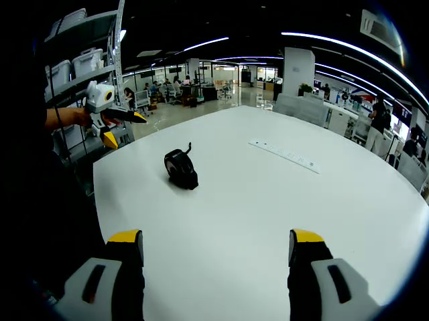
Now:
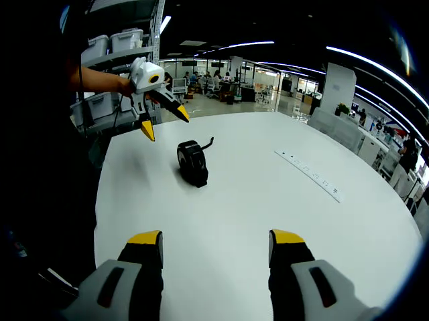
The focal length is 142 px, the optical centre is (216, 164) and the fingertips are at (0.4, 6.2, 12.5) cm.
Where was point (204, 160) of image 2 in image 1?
[191, 164]
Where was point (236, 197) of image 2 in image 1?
[227, 190]
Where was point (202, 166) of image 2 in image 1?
[191, 169]
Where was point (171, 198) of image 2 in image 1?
[170, 205]
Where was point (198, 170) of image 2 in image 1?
[189, 175]
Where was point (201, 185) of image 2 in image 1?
[194, 187]
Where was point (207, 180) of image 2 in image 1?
[198, 181]
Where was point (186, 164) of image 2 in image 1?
[176, 172]
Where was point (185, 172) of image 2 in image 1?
[176, 179]
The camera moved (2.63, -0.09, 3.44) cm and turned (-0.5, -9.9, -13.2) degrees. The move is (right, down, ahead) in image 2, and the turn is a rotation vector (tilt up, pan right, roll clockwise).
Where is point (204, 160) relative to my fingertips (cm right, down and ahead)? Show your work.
Match in image 1: (191, 164)
Lens distortion: small
With the camera's turn undone = (191, 164) rotated by (0.5, 9.9, 13.2) degrees = (216, 160)
Parallax in x = 216 - 204 = 12 px
Pixels from centre = 216 - 216 = 0 px
Depth = (focal length · move right - pixels from centre · move ahead) / parallax = (142 · 2.63 - 0 · 3.44) / 12 = (373.46 - 0) / 12 = 373.46 / 12 = 31.1 cm
Right of the camera ≈ -2.8 cm
Down from the camera ≈ -1.1 cm
From the fingertips = (right, down, depth) - fingertips = (-2.8, -1.1, 31.1) - (0.4, 6.2, 12.5) = (-3.2, -7.3, 18.6) cm
If I closed now, would that point be between the fingertips? no
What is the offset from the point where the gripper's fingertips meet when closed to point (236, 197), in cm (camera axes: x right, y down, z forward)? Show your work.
Match in image 1: (227, 190)
Lens distortion: too large to triangulate
Estimated depth ≈ 30.0 cm
Right of the camera = (x - centre x) · depth / focal length = (236 - 216) · 30.0 / 142 = 4.2 cm
Down from the camera = (y - centre y) · depth / focal length = (197 - 164) · 30.0 / 142 = 7.0 cm
From the fingertips = (right, down, depth) - fingertips = (4.2, 7.0, 30.0) - (0.4, 6.2, 12.5) = (3.8, 0.8, 17.5) cm
If I closed now, would that point be between the fingertips? no
